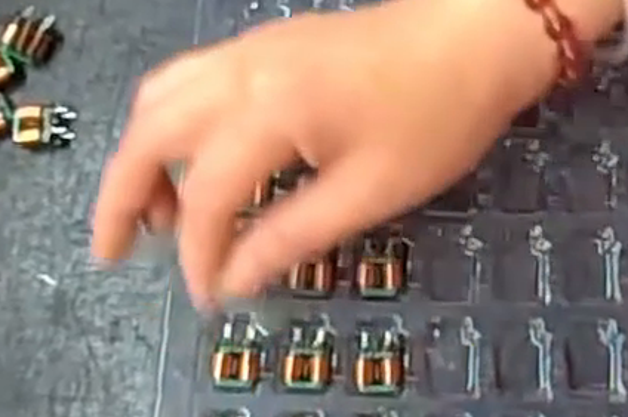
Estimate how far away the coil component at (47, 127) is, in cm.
35.4
